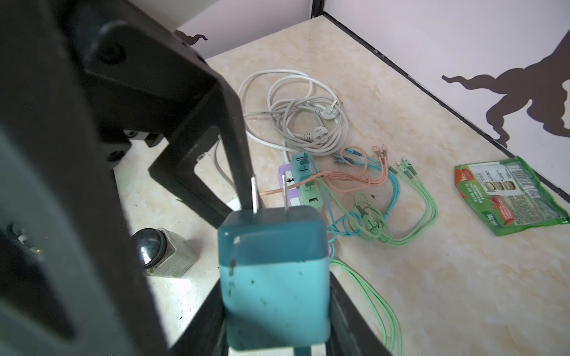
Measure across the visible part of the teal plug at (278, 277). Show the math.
True size ≈ 3.9 cm
Edge pixels: (220, 280), (329, 275)
Size in the image = √((329 − 220)² + (280 − 275)²) = 109 px
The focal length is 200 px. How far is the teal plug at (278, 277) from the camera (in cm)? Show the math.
Distance = focal length × true size / size in the image = 200 × 3.9 / 109 = 7.2 cm
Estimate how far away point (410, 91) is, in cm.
49.3
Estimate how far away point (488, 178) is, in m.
0.377
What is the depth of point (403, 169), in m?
0.389
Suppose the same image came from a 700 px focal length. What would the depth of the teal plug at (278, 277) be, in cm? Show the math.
Distance = focal length × true size / size in the image = 700 × 3.9 / 109 = 25.0 cm
